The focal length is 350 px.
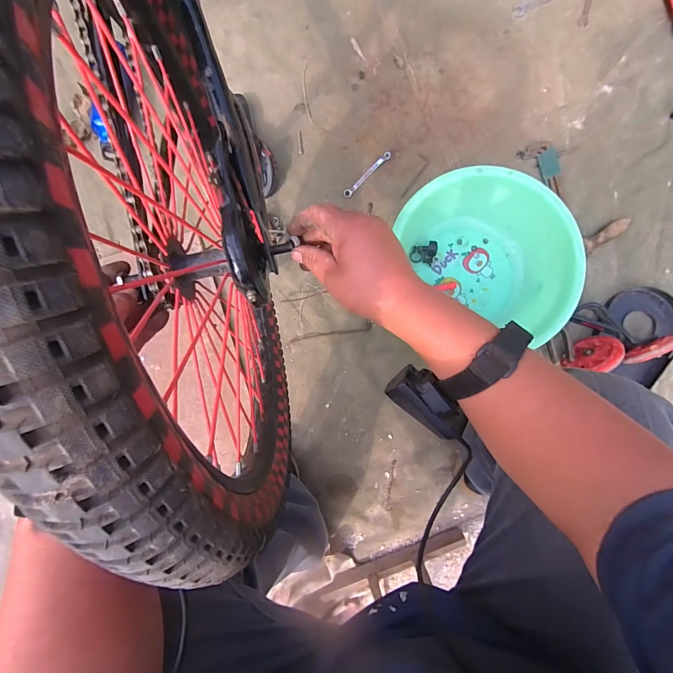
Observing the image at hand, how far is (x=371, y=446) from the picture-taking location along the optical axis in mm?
734

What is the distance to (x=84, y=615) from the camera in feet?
0.727

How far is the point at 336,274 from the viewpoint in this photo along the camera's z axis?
0.294m

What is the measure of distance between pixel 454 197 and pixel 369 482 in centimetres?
61.7

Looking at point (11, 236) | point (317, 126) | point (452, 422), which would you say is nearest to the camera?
point (11, 236)

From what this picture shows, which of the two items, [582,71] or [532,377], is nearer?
[532,377]

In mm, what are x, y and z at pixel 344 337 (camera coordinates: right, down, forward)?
(18, 2, 750)

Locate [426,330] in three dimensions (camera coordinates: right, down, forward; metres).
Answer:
(0.072, -0.005, 0.276)

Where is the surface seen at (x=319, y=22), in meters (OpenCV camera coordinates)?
(-0.040, -0.712, 0.784)

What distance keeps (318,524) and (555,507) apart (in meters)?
0.476

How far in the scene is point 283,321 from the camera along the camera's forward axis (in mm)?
752

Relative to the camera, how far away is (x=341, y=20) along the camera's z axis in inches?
30.96

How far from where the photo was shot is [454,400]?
0.949 feet

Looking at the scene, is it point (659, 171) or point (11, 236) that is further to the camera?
point (659, 171)

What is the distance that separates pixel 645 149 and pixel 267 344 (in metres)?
0.959

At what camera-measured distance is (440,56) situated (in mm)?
789

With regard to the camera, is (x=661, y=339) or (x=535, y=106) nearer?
(x=661, y=339)

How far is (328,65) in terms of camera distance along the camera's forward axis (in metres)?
0.775

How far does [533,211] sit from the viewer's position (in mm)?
672

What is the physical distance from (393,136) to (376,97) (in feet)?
0.334

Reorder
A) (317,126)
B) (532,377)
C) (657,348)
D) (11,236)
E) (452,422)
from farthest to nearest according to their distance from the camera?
1. (317,126)
2. (657,348)
3. (452,422)
4. (532,377)
5. (11,236)

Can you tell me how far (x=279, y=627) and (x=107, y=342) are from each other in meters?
0.383

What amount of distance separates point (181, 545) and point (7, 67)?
0.581 feet
